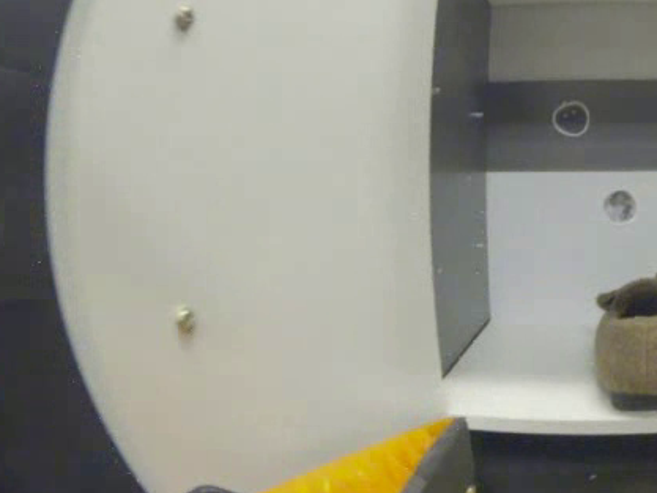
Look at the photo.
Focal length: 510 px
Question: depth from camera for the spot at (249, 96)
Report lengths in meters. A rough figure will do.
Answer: 0.18 m

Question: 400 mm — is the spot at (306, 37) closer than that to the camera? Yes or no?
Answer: yes

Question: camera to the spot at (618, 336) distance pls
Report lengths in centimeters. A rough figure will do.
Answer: 33 cm

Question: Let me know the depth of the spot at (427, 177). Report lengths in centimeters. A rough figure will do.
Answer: 35 cm

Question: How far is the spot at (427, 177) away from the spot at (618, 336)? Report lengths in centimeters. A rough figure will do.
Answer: 20 cm

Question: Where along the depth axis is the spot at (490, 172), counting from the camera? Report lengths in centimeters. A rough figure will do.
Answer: 57 cm

